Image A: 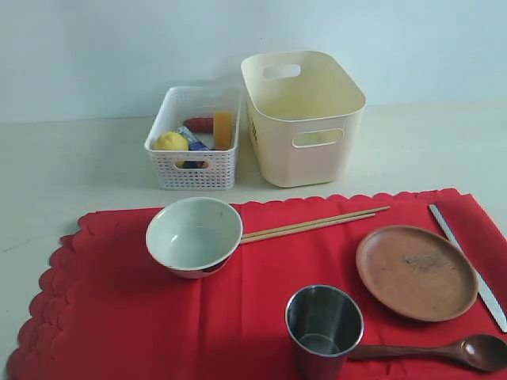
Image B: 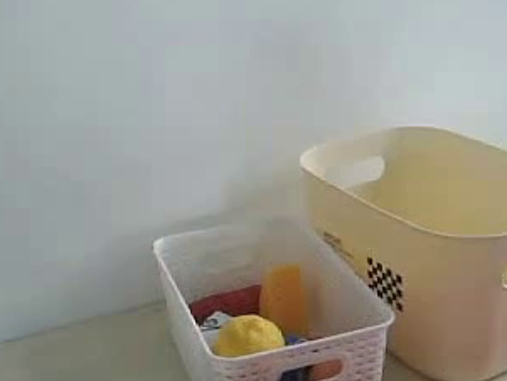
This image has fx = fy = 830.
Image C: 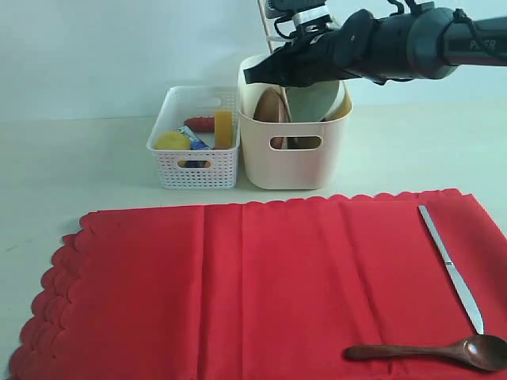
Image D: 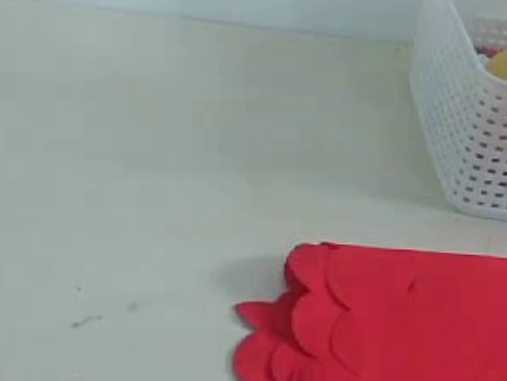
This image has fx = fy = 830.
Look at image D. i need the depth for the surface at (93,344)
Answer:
361mm
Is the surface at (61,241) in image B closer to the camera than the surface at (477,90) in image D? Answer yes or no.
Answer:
no
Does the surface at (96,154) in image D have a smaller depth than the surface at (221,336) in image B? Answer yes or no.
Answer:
yes
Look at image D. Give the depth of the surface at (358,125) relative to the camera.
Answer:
565mm
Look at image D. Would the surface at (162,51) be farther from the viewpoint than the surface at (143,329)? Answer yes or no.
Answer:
yes
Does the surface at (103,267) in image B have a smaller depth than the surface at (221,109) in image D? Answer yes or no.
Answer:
no
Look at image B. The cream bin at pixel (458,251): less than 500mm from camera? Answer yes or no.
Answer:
no
